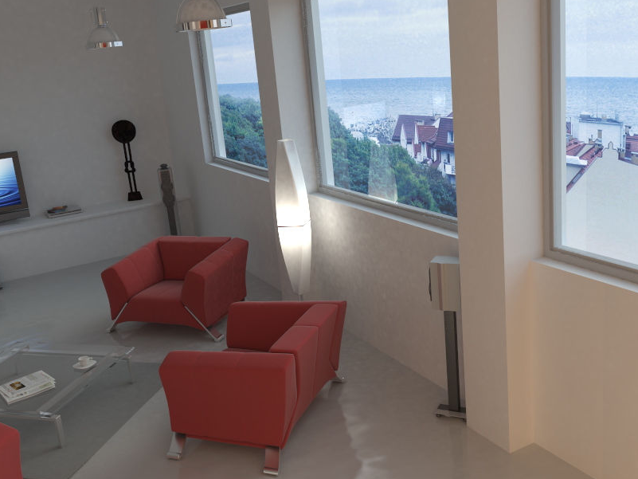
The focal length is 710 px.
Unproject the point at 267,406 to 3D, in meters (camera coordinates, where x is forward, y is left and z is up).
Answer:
(4.37, 0.32, -1.03)

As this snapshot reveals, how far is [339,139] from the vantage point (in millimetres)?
6084

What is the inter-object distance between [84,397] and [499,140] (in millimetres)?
3782

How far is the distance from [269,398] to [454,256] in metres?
1.56

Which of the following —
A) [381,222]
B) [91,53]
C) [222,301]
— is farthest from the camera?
[91,53]

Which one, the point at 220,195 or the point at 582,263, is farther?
the point at 220,195

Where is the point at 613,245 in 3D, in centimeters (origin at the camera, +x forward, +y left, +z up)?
(378, -156, -3)

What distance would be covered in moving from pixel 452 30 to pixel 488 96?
0.46 m

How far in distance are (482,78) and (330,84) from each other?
7.62ft

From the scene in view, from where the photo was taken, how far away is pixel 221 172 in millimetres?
8520

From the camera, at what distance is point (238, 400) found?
444cm

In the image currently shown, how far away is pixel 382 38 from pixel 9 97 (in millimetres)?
5936

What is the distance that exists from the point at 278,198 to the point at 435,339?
1801mm

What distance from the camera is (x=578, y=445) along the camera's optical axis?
4.15 metres

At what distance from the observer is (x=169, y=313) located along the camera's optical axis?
6.51 meters

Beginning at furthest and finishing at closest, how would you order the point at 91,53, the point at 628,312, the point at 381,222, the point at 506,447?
the point at 91,53 > the point at 381,222 > the point at 506,447 > the point at 628,312

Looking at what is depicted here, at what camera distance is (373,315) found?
5957 mm

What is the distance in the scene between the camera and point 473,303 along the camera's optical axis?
440 centimetres

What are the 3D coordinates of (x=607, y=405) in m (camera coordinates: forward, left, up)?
(3.88, -1.56, -0.90)

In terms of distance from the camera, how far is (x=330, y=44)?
19.3 ft

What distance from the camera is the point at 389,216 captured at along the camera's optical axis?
17.9ft

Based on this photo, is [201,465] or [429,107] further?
[429,107]

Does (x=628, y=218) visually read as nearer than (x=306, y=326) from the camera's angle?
Yes
